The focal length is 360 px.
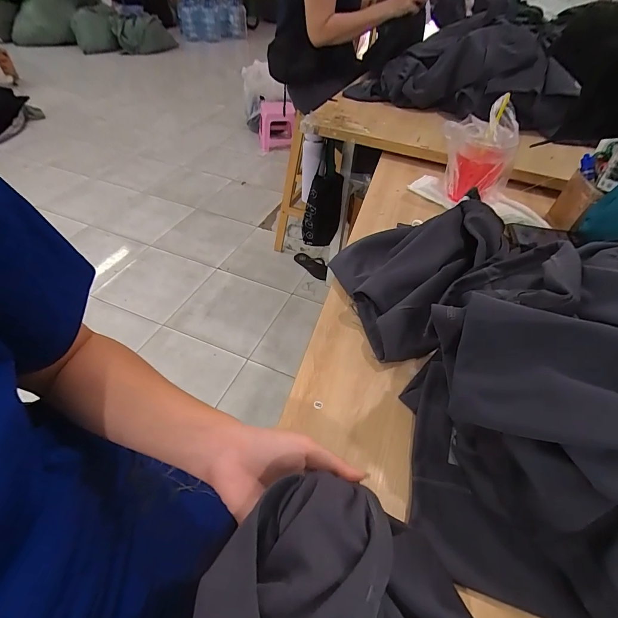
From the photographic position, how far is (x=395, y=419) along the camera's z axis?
44.3cm

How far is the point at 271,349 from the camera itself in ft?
4.746

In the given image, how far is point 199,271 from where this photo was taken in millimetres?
1747

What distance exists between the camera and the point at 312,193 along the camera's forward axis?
1.256 metres

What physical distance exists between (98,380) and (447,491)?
1.209 ft

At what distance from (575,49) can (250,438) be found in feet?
2.741

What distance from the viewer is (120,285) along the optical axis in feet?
5.371

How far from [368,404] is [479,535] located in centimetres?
17.2

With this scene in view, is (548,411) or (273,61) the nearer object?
(548,411)

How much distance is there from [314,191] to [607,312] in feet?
3.466

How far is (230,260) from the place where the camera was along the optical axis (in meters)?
1.786

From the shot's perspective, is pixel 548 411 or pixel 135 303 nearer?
pixel 548 411

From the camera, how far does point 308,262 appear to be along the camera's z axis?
71.60 inches

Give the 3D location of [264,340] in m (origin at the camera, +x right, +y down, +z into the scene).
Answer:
(-0.182, 0.128, 1.469)

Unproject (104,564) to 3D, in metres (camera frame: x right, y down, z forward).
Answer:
(-0.190, 0.237, 0.333)

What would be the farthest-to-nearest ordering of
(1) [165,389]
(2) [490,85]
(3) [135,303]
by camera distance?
(3) [135,303] → (2) [490,85] → (1) [165,389]

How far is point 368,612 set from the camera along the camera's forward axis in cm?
21.4

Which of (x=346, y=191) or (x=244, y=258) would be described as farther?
(x=244, y=258)

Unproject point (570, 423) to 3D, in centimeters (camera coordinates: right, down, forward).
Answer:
(20.8, 9.1, 28.6)

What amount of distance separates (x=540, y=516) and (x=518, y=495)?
22 mm

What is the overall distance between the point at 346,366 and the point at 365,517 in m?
0.243

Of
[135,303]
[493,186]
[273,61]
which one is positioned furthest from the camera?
[135,303]

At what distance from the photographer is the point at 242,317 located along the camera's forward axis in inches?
60.67
